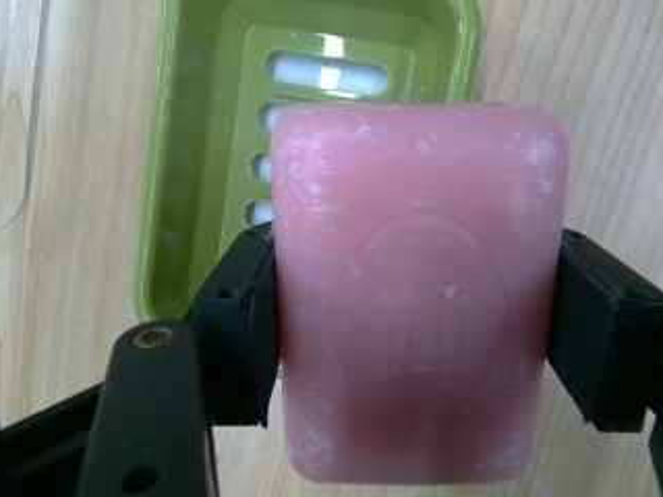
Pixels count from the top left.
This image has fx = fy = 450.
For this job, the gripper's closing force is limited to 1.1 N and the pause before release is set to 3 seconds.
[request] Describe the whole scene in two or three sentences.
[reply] A black gripper holds a pink bar with rounded corners and a faint oval imprint between its two jaws. Behind it, a green dish with slots in its base rests on a light wooden surface.
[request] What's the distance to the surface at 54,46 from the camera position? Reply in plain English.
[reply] 17.8 centimeters from the camera.
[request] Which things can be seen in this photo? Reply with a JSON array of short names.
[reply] ["pink soap bar", "green soap dish", "black gripper jaws", "wooden surface"]
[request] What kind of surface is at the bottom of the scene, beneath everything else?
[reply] A light wood-grain surface
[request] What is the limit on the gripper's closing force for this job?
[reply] The closing force is limited to 1.1 N.
